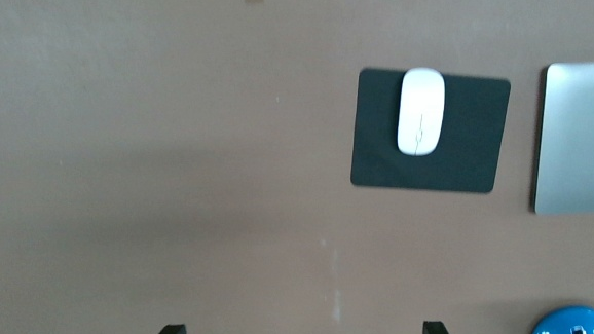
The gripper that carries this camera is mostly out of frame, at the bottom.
I need to move sideways to line up with the mouse, and the move is 13.0 cm to the right.
The approach depth from the fingertips to the mouse is about 37.0 cm.
